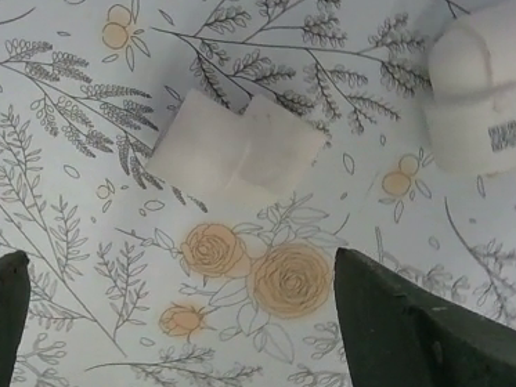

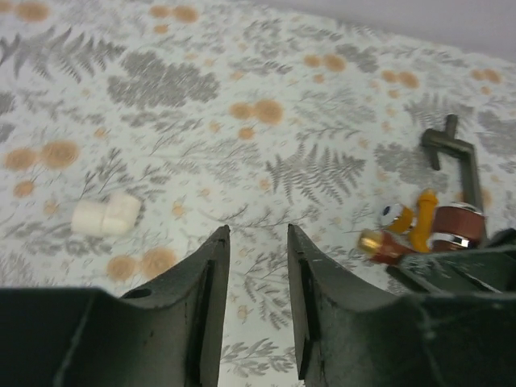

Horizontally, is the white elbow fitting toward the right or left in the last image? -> left
